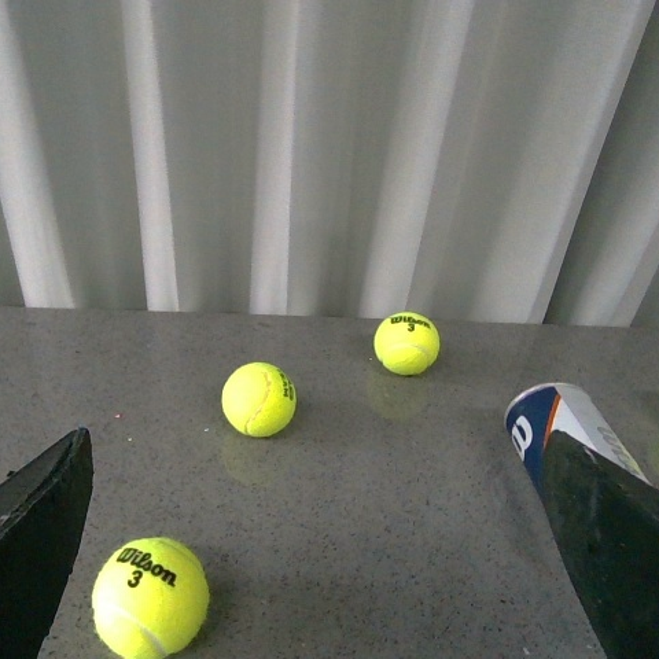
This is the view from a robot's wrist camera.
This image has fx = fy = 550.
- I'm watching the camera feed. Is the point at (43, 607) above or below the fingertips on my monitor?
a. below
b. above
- a
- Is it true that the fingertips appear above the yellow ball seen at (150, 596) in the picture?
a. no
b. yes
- b
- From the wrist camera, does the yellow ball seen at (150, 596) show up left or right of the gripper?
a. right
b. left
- b
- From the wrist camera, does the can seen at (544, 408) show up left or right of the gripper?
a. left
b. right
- b
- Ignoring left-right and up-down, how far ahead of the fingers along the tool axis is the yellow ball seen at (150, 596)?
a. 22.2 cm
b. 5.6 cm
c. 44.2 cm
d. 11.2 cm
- d
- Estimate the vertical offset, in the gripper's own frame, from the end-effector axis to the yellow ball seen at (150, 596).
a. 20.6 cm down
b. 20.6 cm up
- a
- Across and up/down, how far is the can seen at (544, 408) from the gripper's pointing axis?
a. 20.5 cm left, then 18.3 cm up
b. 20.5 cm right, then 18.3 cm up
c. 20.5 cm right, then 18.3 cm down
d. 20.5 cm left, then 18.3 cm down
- c
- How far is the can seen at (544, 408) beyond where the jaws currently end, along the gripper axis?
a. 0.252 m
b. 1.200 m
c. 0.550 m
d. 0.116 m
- a
